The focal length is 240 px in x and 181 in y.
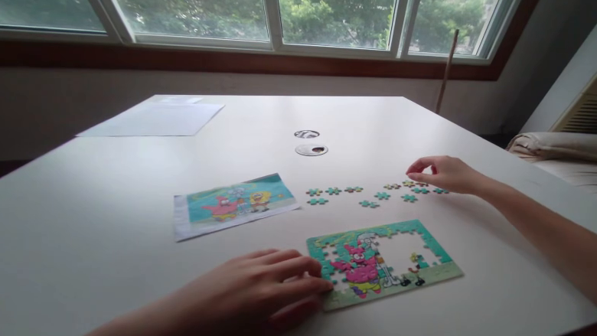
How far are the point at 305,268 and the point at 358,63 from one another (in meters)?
1.593

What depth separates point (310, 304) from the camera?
20.4cm

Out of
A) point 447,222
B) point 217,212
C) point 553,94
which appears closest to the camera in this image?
point 447,222

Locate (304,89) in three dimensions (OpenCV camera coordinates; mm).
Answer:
(54, -647, 1539)

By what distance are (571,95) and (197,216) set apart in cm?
209.2

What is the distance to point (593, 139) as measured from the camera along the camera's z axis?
0.966 m

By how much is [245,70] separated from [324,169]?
847 mm

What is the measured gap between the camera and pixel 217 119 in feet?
4.418

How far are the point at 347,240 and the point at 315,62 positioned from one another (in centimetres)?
144.9

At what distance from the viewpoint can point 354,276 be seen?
0.227 metres

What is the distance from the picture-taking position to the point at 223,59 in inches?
54.69

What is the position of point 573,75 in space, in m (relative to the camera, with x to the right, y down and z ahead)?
(1.692, -0.786, 1.125)

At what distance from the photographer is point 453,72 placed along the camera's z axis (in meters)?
1.467

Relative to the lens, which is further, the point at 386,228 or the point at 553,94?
the point at 553,94

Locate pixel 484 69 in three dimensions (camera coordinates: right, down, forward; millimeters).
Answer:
(1345, -971, 1491)

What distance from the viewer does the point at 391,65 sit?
4.751 feet

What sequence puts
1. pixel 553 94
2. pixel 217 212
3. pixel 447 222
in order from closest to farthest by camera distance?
pixel 447 222 → pixel 217 212 → pixel 553 94

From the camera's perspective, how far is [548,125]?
1.236 meters

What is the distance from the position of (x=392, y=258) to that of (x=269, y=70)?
1.510 m

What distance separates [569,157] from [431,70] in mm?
1094

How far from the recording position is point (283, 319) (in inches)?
7.39

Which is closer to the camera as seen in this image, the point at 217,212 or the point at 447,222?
the point at 447,222
